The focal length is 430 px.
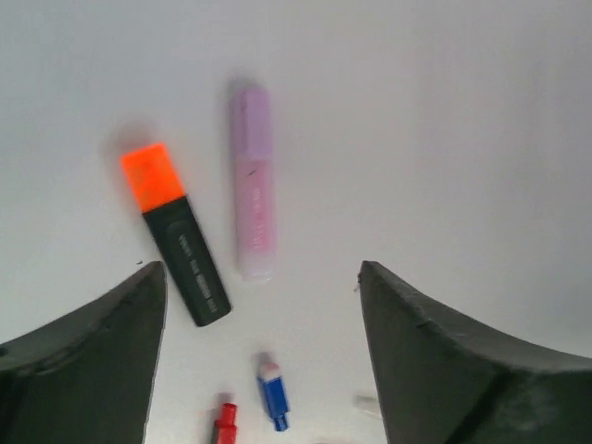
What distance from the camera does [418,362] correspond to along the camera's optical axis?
0.093 metres

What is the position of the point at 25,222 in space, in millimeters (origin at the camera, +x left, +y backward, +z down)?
(143, -216, 1)

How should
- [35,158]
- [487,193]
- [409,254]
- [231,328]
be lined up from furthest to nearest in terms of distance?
[487,193] → [409,254] → [231,328] → [35,158]

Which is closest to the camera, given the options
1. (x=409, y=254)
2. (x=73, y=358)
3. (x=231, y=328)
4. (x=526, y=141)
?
(x=73, y=358)

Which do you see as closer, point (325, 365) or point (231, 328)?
point (231, 328)

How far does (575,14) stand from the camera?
1.387 ft

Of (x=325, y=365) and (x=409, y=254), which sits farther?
(x=409, y=254)

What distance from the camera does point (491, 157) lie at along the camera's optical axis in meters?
0.364

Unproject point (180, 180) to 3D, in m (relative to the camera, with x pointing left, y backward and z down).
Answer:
(0.070, -0.253, -0.025)

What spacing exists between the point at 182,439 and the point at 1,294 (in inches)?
5.05

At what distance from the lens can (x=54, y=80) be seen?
22.6cm

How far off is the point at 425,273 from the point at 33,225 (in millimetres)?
263

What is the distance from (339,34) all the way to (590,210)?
294 mm

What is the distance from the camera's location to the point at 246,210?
10.28 inches

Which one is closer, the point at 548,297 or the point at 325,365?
the point at 325,365

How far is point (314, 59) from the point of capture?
297 millimetres

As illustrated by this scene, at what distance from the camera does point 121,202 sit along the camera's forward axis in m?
0.238

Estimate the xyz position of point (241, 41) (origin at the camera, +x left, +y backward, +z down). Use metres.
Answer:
(0.036, -0.274, -0.117)

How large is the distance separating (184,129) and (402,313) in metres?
0.195

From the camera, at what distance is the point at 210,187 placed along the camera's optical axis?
260mm

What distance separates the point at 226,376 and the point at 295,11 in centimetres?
24.5

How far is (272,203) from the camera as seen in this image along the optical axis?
0.883ft

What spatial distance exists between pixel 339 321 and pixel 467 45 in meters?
0.250
